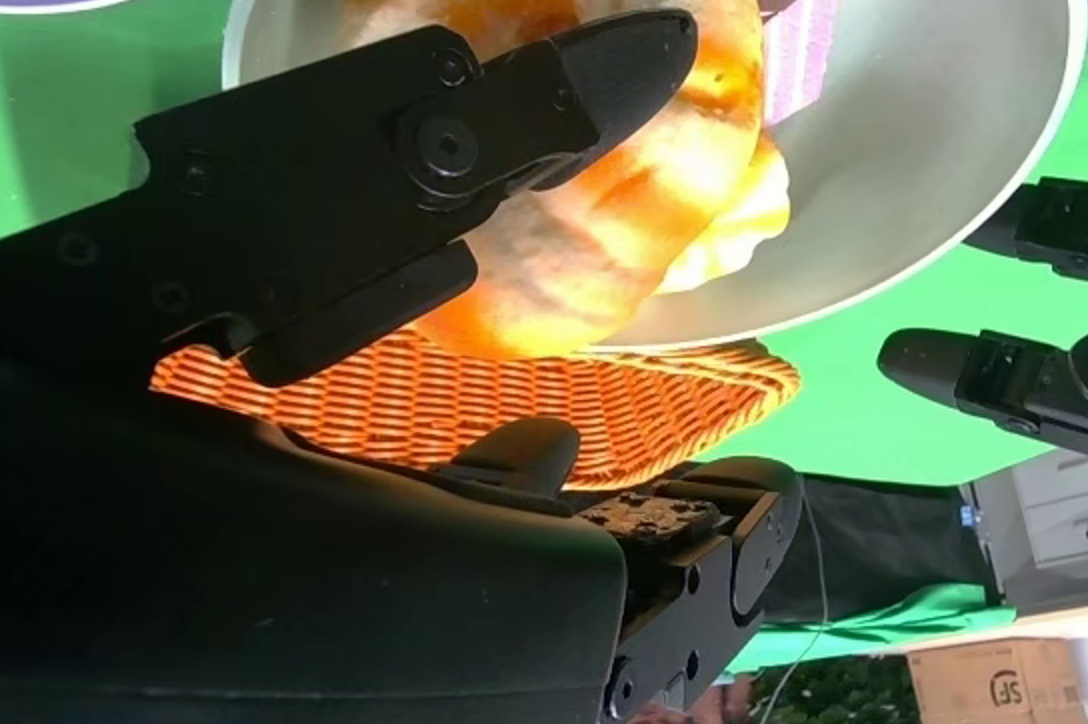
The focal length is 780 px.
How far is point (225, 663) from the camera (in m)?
0.051
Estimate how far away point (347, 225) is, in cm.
7.5
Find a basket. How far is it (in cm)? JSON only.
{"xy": [403, 403], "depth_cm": 40.9}
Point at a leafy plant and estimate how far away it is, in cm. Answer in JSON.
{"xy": [843, 711], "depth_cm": 367.5}
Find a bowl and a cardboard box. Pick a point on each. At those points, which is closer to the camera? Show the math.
Bowl: pixel (959, 47), depth ≈ 23.4 cm
Cardboard box: pixel (999, 703), depth ≈ 196.4 cm
Depths: 23.4 < 196.4
Closer: bowl
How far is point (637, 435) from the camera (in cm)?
47.1
